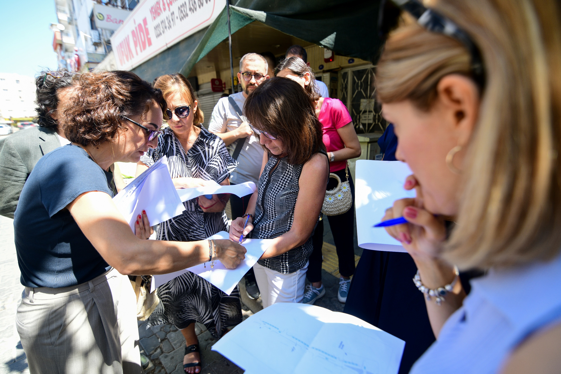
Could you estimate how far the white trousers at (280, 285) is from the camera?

About 118.4 cm.

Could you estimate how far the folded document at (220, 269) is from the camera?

About 103.0 cm.

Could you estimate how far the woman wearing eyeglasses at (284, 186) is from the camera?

About 113.2 cm.

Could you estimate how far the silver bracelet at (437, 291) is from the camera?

About 62.7 cm.

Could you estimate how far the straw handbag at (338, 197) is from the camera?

About 157.9 cm.

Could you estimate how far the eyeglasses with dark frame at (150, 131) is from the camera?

About 108.1 cm.

